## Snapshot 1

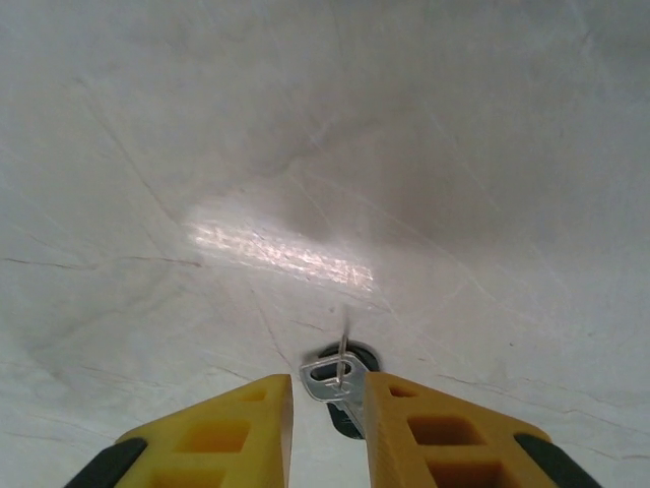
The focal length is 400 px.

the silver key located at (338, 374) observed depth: 13.9 cm
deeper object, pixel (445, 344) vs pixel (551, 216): pixel (445, 344)
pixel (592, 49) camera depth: 8.5 cm
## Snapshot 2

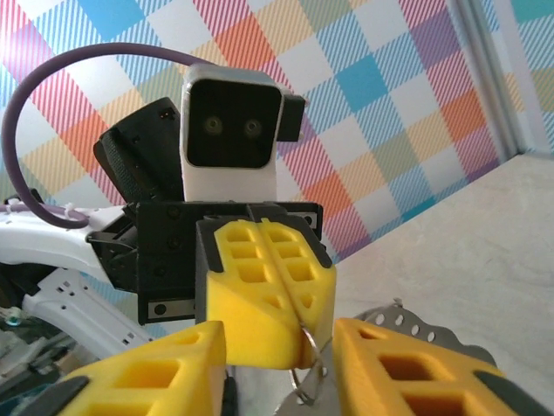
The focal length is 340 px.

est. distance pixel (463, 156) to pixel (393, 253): 30.6 cm
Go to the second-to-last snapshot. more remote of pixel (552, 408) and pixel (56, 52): pixel (552, 408)
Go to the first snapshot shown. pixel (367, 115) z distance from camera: 9.7 cm
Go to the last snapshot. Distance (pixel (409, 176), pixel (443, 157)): 8.9 cm
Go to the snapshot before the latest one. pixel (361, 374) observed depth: 13.7 cm
